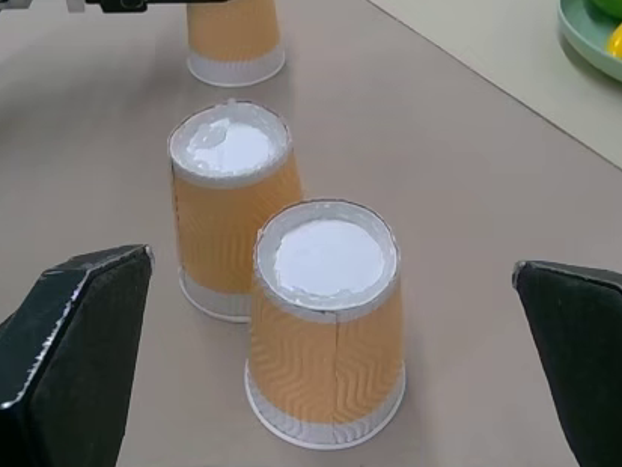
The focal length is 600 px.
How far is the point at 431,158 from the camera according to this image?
374 mm

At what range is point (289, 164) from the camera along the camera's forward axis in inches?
10.19

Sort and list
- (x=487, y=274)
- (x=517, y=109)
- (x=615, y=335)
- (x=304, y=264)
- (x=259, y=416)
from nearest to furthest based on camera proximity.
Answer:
(x=615, y=335), (x=304, y=264), (x=259, y=416), (x=487, y=274), (x=517, y=109)

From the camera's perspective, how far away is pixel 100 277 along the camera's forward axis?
0.253ft

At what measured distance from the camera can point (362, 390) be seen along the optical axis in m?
0.229

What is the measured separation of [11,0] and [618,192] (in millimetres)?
380

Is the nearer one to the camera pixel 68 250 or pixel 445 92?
pixel 68 250

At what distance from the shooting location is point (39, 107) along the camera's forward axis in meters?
0.415

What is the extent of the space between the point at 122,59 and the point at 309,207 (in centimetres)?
30.4

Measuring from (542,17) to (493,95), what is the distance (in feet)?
0.428

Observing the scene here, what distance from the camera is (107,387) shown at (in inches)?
3.06

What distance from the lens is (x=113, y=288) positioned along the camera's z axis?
8.1cm

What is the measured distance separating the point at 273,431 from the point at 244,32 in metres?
0.283

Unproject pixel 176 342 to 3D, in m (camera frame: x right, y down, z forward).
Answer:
(-0.063, 0.051, 0.278)

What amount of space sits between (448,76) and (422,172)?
115 millimetres

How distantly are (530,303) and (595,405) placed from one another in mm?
20

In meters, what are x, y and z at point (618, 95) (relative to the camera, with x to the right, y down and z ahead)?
(0.212, -0.095, 0.416)

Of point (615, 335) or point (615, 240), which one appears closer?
point (615, 335)

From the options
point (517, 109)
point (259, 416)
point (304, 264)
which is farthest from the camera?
point (517, 109)

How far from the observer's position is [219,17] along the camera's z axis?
40.5 cm

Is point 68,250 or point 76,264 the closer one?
point 76,264

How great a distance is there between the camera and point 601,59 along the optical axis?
412 mm

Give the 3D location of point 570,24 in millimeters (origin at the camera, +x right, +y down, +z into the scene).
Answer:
(189, -153, 440)
